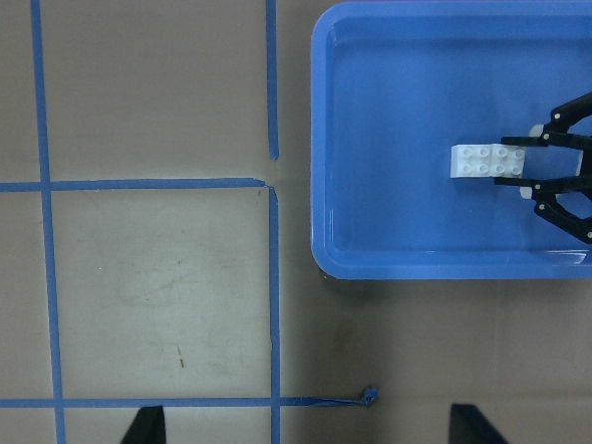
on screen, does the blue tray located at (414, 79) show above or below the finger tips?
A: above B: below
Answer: A
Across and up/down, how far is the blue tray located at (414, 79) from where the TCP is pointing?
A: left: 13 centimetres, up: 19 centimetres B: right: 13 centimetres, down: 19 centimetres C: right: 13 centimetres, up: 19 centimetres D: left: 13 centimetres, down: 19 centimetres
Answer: C
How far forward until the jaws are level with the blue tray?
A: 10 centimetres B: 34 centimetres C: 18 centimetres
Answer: B
